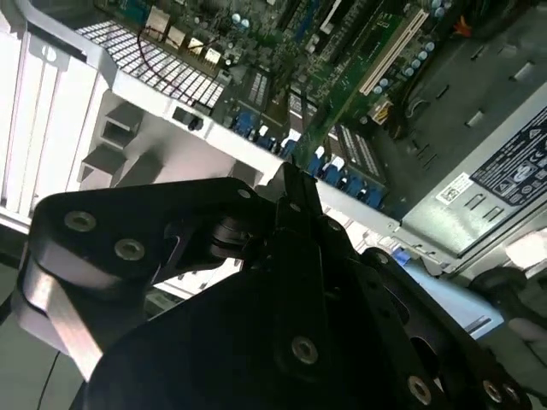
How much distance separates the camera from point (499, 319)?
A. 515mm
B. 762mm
A

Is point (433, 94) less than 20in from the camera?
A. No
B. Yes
B

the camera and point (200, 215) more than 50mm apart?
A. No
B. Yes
B

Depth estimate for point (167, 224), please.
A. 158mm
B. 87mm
B

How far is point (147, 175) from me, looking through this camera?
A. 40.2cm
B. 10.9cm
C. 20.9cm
A

